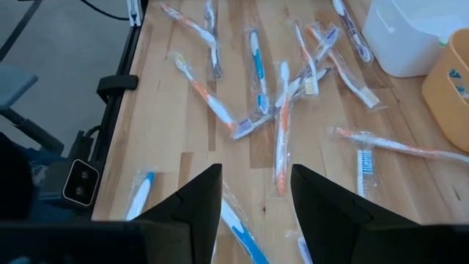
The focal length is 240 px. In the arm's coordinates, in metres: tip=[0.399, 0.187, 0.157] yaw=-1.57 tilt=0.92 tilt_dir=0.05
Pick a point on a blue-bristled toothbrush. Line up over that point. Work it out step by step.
Blue-bristled toothbrush: pixel (262, 96)
Spot straight below the gripper: (254, 234)
Offset right in the picture ≈ 0.018 m
Offset up in the picture ≈ 0.172 m
Picture right, in the arm's axes = (cos(yaw), sin(yaw)) = (cos(-1.57), sin(-1.57)) = (0.001, -1.000)
Picture up, in the arm's axes = (-sin(yaw), cos(yaw)) = (1.000, 0.001)
Move = offset right × picture right + offset up × picture up = 0.018 × (0.001, -1.000) + 0.172 × (1.000, 0.001) = (0.172, -0.018) m
Goal = tip + move = (0.399, 0.187) + (0.172, -0.018) = (0.571, 0.169) m
Length of the move = √(0.172² + (-0.018)²) = 0.173 m
Lined up before moving (within 0.02 m)? 0.173 ≥ 0.02, so no
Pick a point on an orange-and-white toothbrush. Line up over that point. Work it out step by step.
Orange-and-white toothbrush: pixel (283, 114)
Spot straight below the gripper: (254, 234)
Offset right in the picture ≈ 0.043 m
Offset up in the picture ≈ 0.139 m
Picture right, in the arm's axes = (cos(yaw), sin(yaw)) = (cos(-1.57), sin(-1.57)) = (0.001, -1.000)
Picture up, in the arm's axes = (-sin(yaw), cos(yaw)) = (1.000, 0.001)
Move = offset right × picture right + offset up × picture up = 0.043 × (0.001, -1.000) + 0.139 × (1.000, 0.001) = (0.139, -0.043) m
Goal = tip + move = (0.399, 0.187) + (0.139, -0.043) = (0.538, 0.144) m
Length of the move = √(0.139² + (-0.043)²) = 0.145 m
Lined up before moving (within 0.02 m)? 0.145 ≥ 0.02, so no
